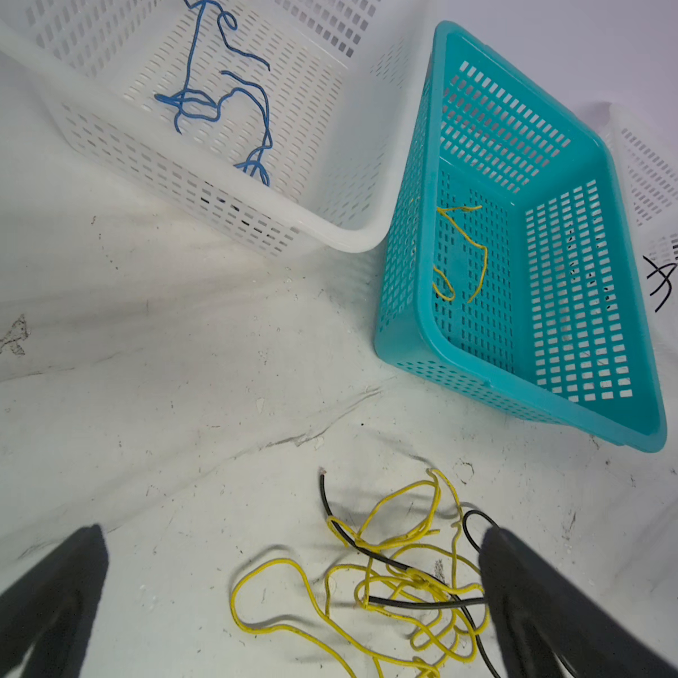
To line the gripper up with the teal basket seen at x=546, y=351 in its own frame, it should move 27.3 cm to the right and 11.2 cm down.
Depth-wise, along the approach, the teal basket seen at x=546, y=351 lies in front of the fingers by 29.5 cm.
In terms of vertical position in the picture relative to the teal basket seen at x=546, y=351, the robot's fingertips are further down.
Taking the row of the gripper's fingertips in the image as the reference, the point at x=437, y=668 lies below it.
